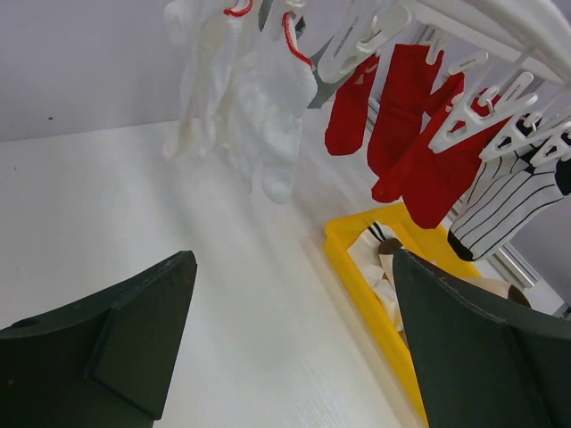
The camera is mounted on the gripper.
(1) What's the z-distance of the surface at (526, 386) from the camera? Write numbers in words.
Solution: six centimetres
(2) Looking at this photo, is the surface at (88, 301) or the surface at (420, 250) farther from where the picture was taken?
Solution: the surface at (420, 250)
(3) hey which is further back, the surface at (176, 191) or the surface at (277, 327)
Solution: the surface at (176, 191)
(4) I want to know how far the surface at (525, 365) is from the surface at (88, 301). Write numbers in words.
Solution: ten centimetres
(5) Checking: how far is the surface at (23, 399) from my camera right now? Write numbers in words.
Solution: six centimetres
